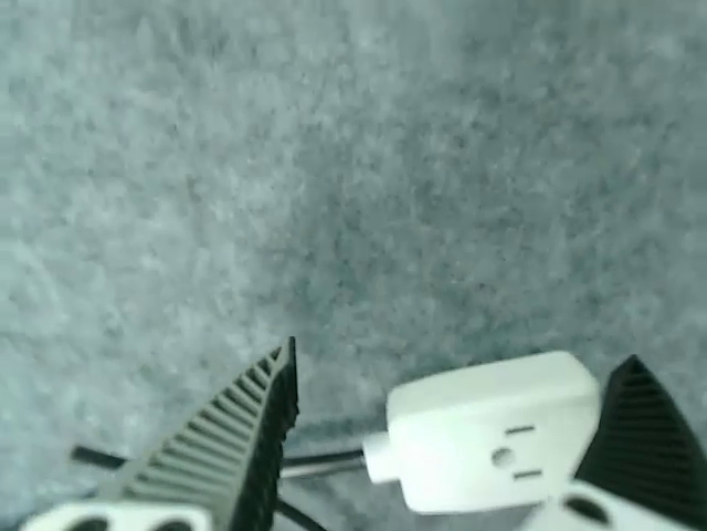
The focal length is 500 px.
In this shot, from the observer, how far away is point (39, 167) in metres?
0.120

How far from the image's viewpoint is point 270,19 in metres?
0.114

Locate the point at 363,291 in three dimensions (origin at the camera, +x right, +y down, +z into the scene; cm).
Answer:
(0.3, 0.6, 12.8)

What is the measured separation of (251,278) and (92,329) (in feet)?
0.141

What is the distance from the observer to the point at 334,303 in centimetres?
12.8

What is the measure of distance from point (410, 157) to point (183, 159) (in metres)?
0.054

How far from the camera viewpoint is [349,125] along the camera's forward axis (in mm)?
119

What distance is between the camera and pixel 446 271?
12.7 cm

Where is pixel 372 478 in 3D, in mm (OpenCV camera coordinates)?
(5, 52, 123)

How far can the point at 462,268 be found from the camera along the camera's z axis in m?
0.127

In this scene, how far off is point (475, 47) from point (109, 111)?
0.087 metres

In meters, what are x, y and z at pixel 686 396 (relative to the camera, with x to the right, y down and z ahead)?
(0.092, 0.035, 0.136)

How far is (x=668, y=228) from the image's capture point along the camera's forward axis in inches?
4.96

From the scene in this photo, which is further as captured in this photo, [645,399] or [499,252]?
[499,252]

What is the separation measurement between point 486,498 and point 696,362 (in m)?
0.070

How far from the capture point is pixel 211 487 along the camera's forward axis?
0.257 ft

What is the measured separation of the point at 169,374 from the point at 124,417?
1.8 cm

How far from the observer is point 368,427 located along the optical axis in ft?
0.447

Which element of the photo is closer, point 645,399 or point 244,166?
point 645,399

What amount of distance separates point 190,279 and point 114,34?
59 mm
